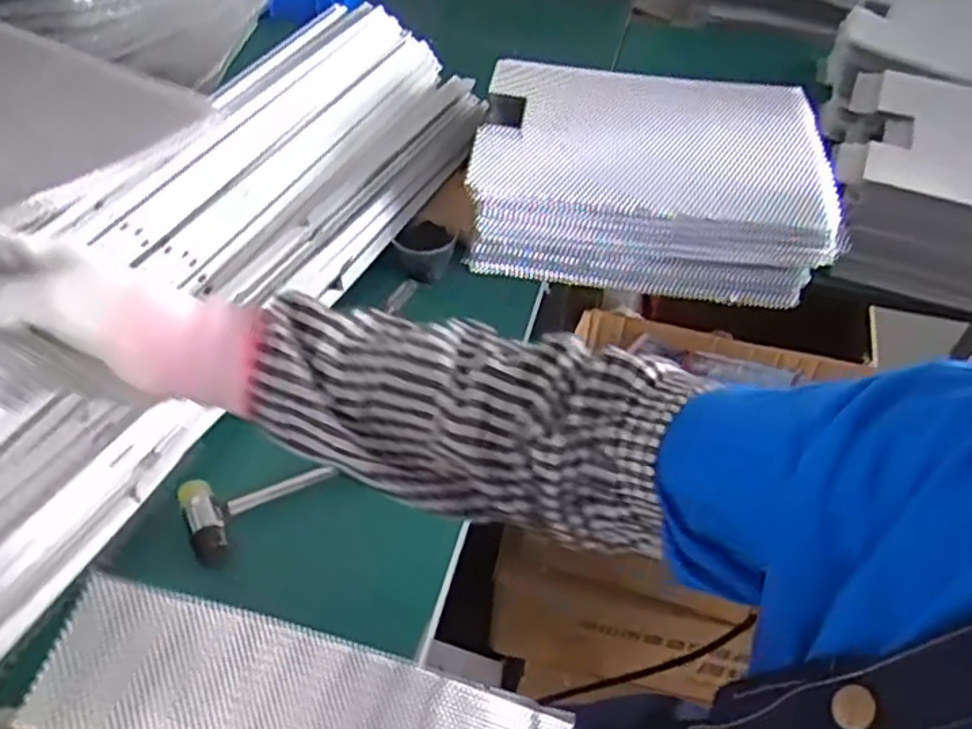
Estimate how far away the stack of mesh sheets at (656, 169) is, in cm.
83.2
